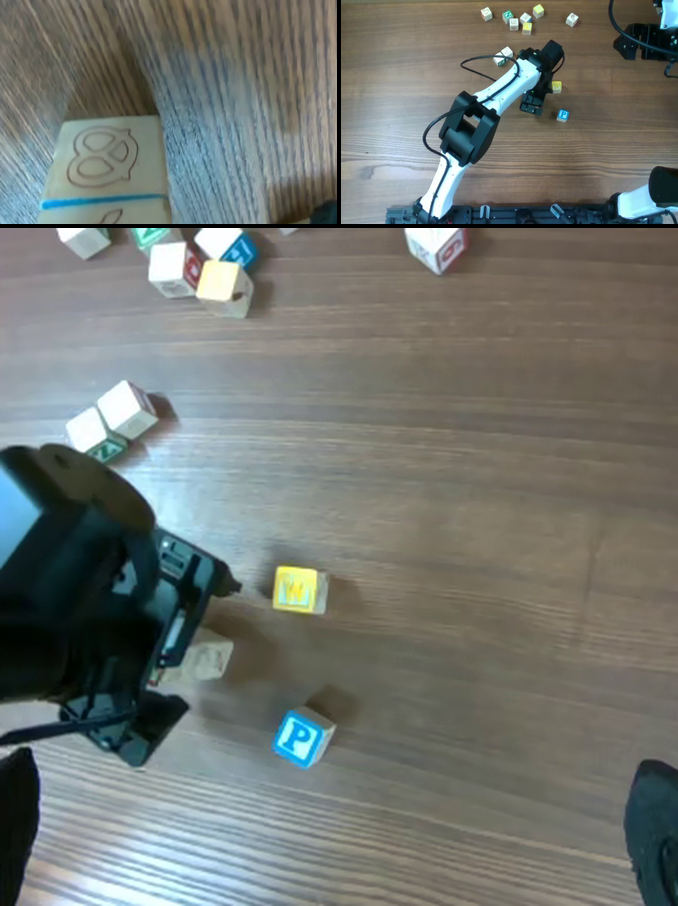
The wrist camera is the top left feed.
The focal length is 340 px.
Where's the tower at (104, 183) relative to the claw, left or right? left
